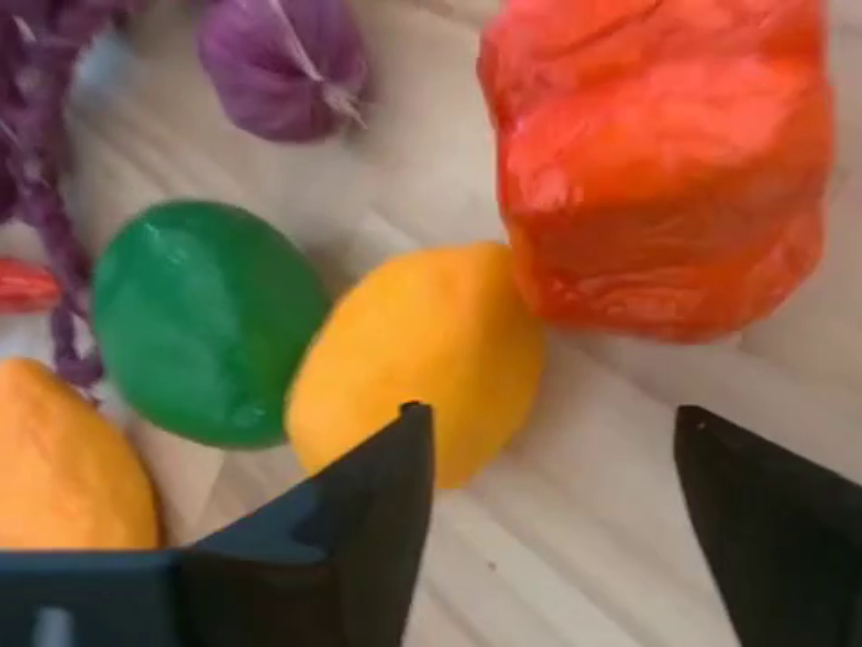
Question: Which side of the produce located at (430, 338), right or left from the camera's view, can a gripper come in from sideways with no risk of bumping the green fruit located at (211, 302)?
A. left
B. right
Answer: B

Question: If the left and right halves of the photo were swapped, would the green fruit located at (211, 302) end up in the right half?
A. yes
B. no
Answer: A

